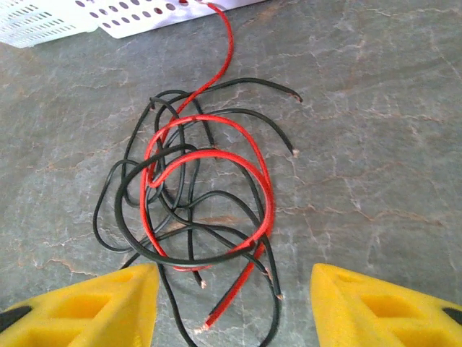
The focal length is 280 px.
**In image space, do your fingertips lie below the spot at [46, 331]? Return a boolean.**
false

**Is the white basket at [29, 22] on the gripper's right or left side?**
left

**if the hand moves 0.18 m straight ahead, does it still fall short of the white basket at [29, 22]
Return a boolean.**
true

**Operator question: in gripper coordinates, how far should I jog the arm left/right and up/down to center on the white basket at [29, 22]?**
left 0.243 m; up 0.086 m

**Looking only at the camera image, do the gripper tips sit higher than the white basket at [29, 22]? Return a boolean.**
false

